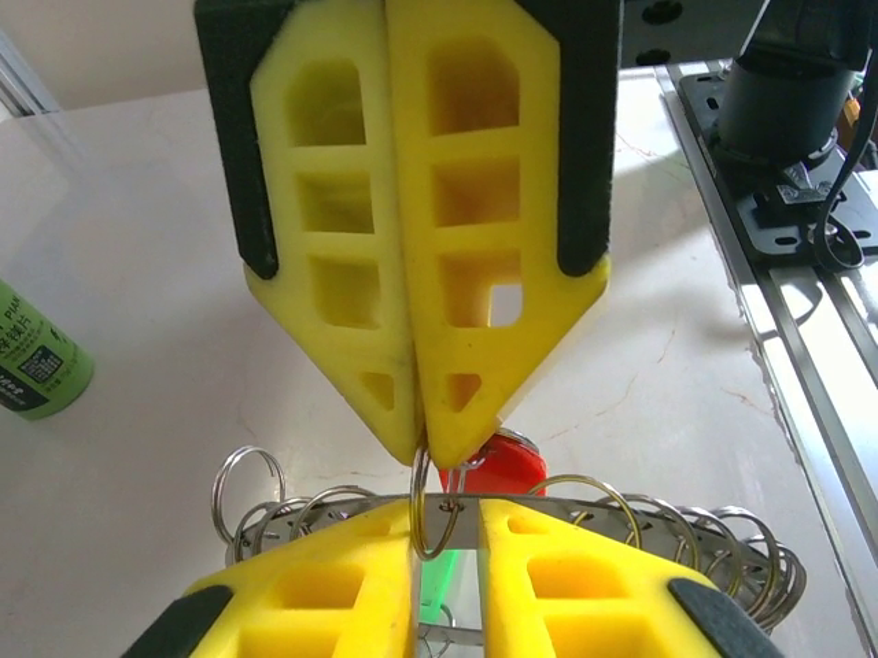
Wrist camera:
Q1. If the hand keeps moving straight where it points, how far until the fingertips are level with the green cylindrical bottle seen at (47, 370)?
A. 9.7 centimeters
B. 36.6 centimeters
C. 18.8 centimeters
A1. C

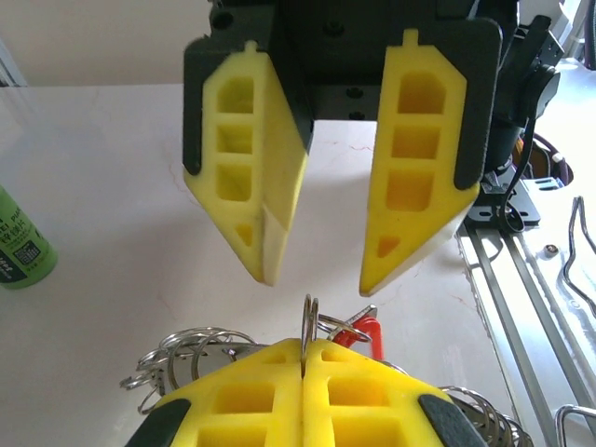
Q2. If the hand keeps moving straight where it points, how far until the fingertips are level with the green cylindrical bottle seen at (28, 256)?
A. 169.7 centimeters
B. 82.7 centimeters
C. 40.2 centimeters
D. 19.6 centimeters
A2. D

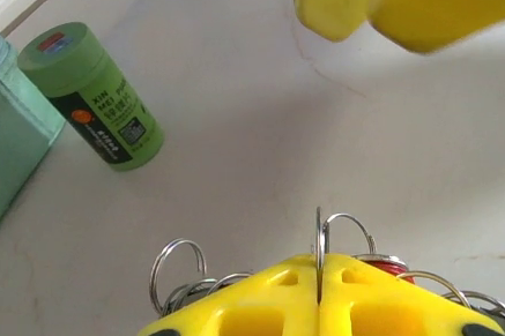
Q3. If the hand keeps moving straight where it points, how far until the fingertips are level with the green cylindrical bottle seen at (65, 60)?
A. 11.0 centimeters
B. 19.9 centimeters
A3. B

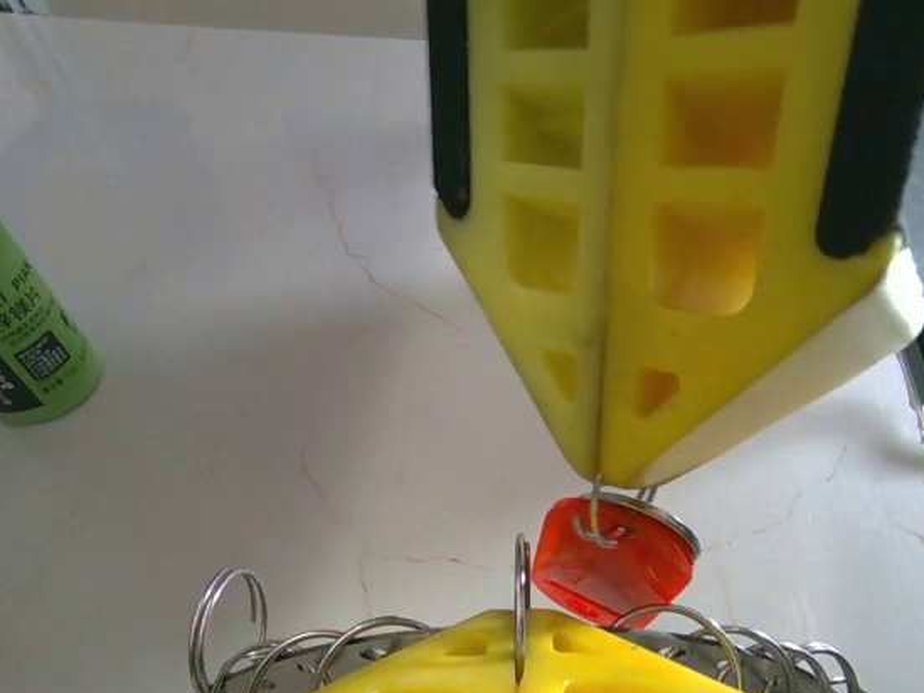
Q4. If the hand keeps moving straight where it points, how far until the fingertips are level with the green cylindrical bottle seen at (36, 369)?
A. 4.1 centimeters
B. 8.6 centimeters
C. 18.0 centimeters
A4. C

